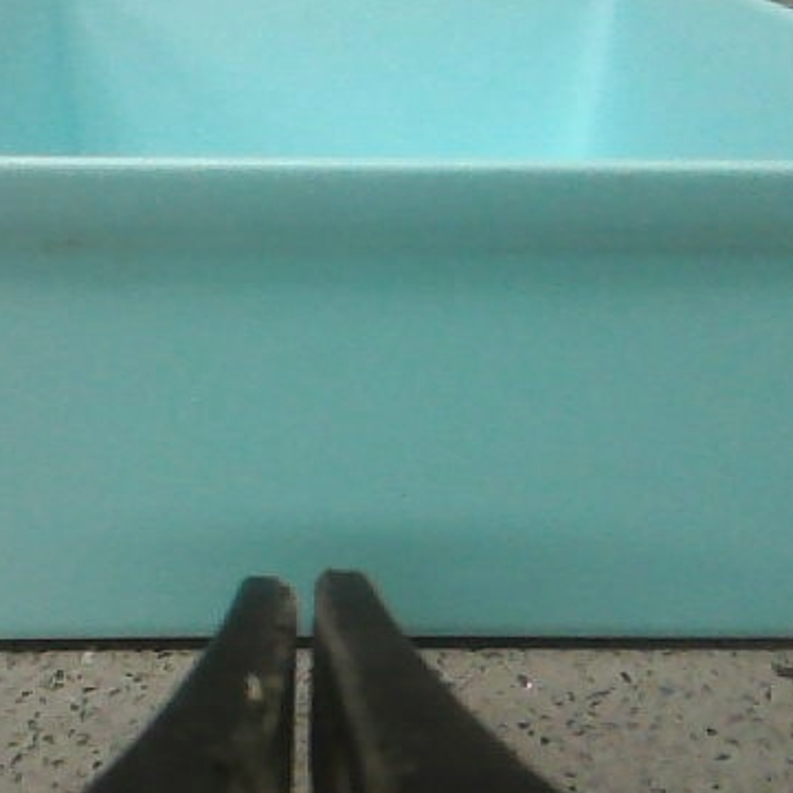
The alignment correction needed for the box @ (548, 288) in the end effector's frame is 0.043m to the right and 0.026m up.
